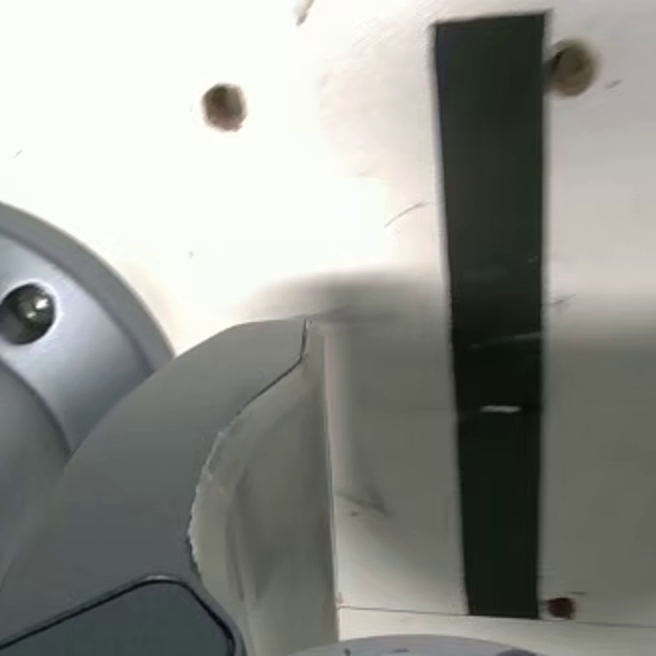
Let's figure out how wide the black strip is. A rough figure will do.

Roughly 19 mm.

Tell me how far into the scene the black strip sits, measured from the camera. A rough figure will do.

About 162 mm from the camera.

